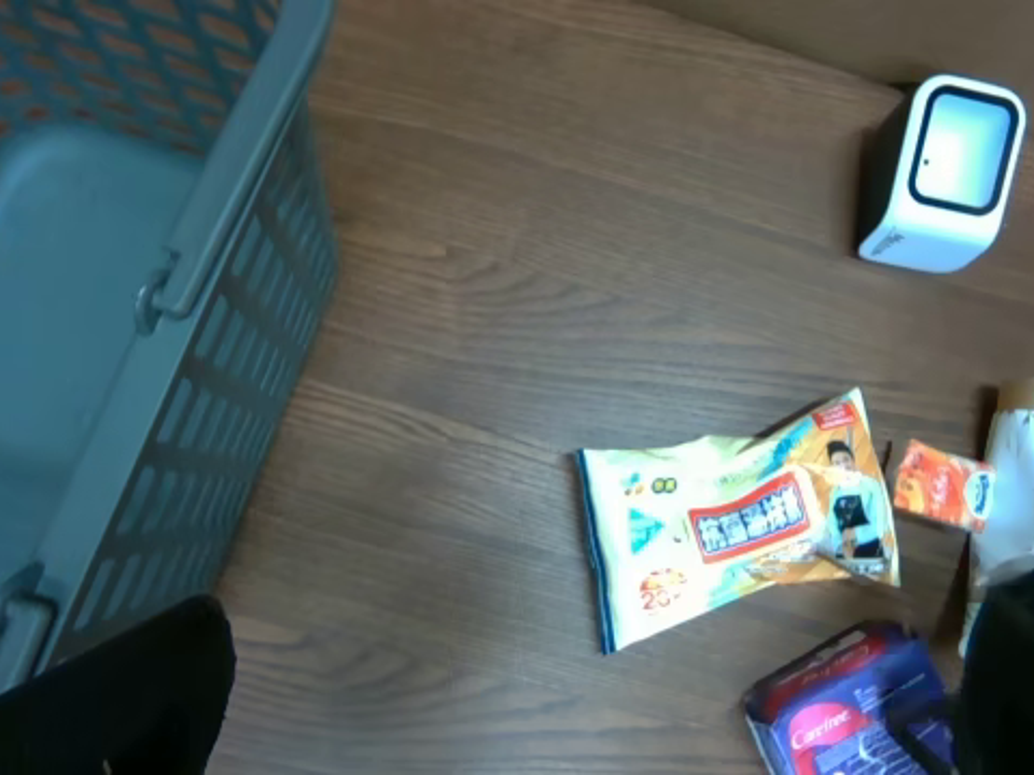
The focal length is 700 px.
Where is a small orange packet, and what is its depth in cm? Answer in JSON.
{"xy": [944, 483], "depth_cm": 51.3}
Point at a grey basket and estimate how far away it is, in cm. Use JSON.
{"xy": [117, 237], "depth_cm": 46.2}
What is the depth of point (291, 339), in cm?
40.9
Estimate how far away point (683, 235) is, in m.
0.546
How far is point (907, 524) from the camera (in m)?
0.531
